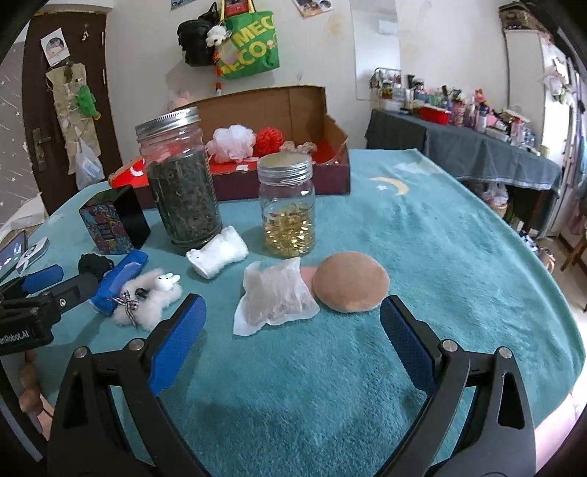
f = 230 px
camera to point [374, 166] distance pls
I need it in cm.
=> 36.7
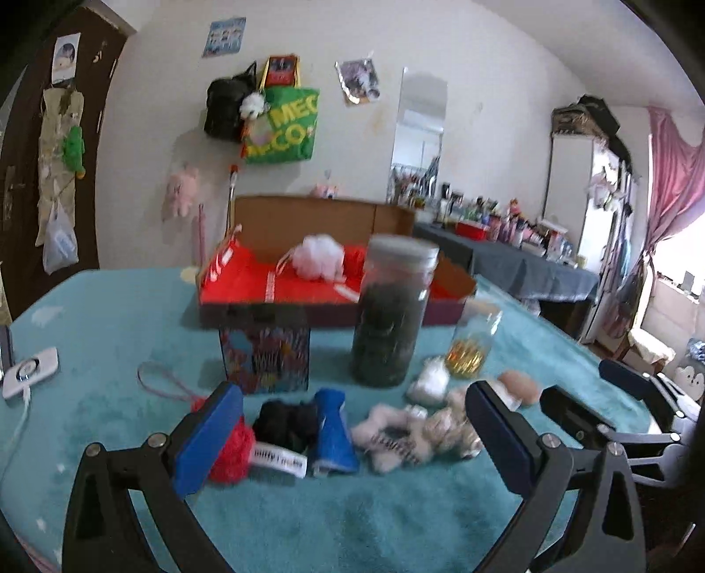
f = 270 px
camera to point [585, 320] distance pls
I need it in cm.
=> 128.3
